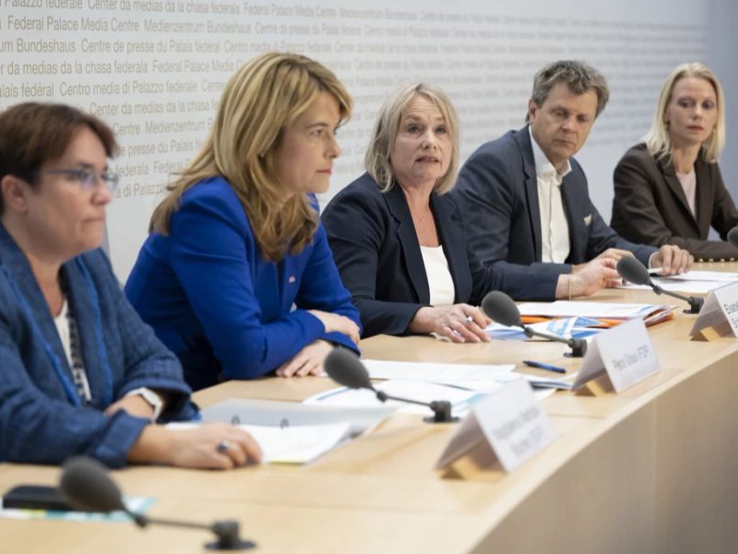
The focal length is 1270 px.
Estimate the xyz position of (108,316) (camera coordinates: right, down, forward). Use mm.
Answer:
(-440, 66, 2143)

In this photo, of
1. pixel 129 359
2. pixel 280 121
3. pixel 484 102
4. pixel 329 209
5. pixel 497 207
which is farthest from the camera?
pixel 484 102

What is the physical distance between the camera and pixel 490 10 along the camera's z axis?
545cm

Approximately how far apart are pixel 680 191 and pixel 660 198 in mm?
86

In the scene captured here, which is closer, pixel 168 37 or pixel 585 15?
pixel 168 37

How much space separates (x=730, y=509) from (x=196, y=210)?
1.29 meters

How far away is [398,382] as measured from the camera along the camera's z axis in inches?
96.7

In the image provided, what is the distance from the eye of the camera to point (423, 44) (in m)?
5.01

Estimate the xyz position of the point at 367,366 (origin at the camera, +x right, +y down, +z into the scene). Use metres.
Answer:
(0.00, 0.19, 2.66)

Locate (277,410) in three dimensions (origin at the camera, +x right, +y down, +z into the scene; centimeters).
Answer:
(-16, 23, 218)

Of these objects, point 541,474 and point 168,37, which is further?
point 168,37

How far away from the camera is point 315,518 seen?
157 cm

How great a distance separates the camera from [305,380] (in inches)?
101

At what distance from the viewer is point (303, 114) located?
8.77 feet

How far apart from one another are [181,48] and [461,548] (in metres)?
2.64

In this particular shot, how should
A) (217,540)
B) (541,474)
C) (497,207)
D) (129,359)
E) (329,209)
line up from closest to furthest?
(217,540)
(541,474)
(129,359)
(329,209)
(497,207)

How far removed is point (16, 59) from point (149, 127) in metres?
0.54

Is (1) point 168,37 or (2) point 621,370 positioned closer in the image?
(2) point 621,370

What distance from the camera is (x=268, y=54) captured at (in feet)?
8.89

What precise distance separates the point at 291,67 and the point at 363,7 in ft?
6.62

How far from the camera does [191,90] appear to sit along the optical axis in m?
3.84

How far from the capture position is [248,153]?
105 inches

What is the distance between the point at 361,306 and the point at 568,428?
4.20ft
